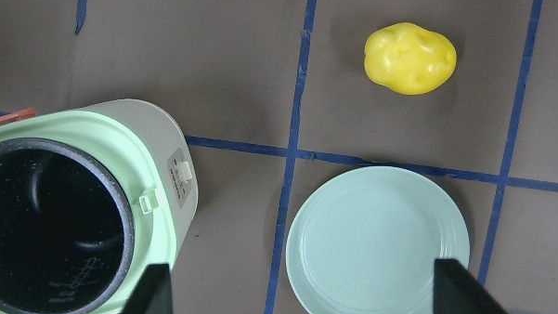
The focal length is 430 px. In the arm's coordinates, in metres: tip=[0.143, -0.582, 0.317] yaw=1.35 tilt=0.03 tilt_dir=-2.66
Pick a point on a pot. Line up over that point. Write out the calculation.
Pot: pixel (47, 234)
Where the gripper would land: (285, 146)
Error right in the image ≈ -0.214 m
Error up in the image ≈ -0.059 m
Image right, in the arm's axes = (cos(yaw), sin(yaw)) = (cos(1.35), sin(1.35)) = (0.219, 0.976)
Image up, in the arm's axes = (-sin(yaw), cos(yaw)) = (-0.976, 0.219)
Move = error right * image right + error up * image up = -0.214 * (0.219, 0.976) + (-0.059) * (-0.976, 0.219) = (0.011, -0.222) m
Target = tip + move = (0.143, -0.582) + (0.011, -0.222) = (0.154, -0.804) m
Distance to move = sqrt(0.011^2 + (-0.222)^2) = 0.222 m
Lined up before moving (within 0.02 m)? 0.222 >= 0.02, so no
